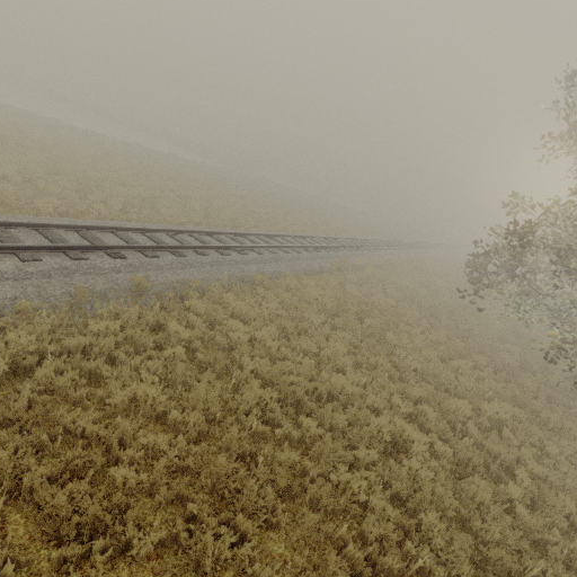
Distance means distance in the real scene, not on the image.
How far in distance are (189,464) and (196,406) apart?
123 centimetres

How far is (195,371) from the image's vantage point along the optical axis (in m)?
7.69

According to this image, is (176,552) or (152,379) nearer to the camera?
(176,552)

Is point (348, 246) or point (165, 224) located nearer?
point (165, 224)

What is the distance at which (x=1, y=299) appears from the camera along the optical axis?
292 inches

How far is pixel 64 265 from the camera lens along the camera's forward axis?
9.16 m

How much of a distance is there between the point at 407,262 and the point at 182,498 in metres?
27.5

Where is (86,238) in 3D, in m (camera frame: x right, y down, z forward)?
(-5.91, -1.49, 10.94)

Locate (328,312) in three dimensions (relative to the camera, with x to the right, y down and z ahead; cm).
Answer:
(152, 89, 1331)

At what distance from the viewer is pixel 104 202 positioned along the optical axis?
1680cm

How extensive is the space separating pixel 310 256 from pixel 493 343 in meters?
9.84

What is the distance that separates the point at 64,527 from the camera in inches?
173

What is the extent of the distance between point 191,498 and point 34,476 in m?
1.96

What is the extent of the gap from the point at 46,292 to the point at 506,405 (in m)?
12.3

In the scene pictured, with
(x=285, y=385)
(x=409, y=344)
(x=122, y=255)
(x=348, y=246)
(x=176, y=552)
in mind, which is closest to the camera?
(x=176, y=552)

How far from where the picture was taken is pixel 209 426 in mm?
6823

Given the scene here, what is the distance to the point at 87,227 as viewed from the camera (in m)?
11.5

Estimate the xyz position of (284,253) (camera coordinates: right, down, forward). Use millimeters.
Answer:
(-139, -1737, 17485)

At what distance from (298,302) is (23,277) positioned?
295 inches

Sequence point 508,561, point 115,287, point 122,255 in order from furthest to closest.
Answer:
point 122,255 > point 115,287 > point 508,561

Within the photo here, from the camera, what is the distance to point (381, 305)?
53.7 ft

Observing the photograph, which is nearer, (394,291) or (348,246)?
(394,291)
